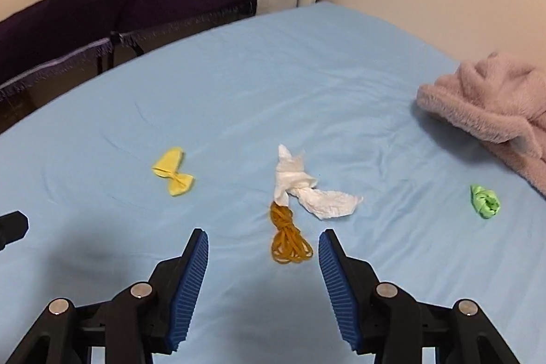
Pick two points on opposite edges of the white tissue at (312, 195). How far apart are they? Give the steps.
True size ≈ 9.0 cm
Edge pixels: (276, 170), (341, 216)
Size in pixels = √((341 - 276)² + (216 - 170)²) = 80 px
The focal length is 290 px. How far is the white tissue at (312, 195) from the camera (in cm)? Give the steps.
Distance = focal length · true size / size in pixels = 290 · 9.0 / 80 = 32.6 cm
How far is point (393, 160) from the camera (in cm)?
37.6
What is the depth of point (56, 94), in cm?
87.4
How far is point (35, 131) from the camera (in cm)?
43.6
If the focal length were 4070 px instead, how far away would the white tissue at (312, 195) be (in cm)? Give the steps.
Distance = focal length · true size / size in pixels = 4070 · 9.0 / 80 = 457.9 cm
